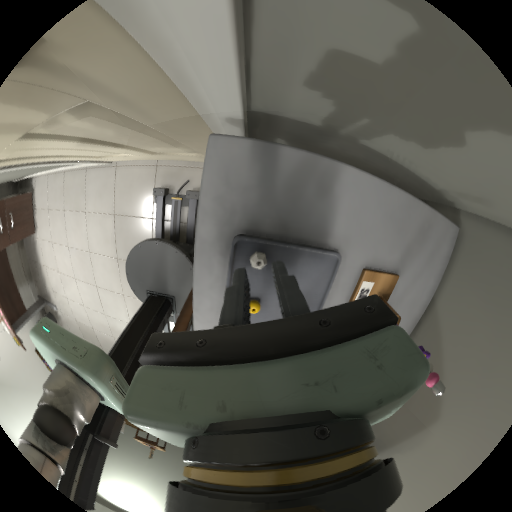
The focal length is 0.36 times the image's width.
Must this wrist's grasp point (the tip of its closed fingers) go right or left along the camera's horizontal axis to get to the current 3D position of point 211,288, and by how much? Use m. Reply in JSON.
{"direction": "left", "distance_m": 0.055}

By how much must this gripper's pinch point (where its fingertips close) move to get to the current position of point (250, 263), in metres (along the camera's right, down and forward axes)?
(-0.009, -0.009, 0.028)

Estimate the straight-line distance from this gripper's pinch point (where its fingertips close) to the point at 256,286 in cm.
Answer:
4.3

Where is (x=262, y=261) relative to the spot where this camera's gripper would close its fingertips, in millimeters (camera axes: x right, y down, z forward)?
(2, -11, 12)

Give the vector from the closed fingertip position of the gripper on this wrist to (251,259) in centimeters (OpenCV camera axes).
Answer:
(-0.8, -1.3, 1.5)

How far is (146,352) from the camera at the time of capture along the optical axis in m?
0.07

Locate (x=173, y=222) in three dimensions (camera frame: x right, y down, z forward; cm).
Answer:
(-44.4, -18.0, 91.6)

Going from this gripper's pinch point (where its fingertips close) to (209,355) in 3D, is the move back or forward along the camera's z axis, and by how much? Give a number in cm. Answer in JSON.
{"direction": "back", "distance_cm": 10.2}

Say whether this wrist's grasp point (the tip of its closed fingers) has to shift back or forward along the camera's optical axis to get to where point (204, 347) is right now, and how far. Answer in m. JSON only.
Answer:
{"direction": "back", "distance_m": 0.097}

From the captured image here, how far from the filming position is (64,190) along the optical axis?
786 millimetres

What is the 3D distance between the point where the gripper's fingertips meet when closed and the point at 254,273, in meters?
0.03

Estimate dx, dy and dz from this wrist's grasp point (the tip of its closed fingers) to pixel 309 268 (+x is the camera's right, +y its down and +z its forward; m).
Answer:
(0.055, -0.003, 0.033)

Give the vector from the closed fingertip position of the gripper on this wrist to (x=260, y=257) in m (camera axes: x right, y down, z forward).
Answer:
(0.000, -0.015, 0.013)

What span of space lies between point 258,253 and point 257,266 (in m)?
0.01

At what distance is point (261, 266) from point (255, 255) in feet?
0.04

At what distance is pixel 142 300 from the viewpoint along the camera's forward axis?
2.800 feet

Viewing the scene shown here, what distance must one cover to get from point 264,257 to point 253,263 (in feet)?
0.04

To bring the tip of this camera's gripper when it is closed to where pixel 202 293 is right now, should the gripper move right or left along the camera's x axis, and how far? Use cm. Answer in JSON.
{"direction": "left", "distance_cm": 6.7}

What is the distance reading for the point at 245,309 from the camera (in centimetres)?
10.9

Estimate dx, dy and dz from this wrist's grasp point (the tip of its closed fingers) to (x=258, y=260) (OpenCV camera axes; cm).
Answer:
(-0.1, -1.2, 1.2)
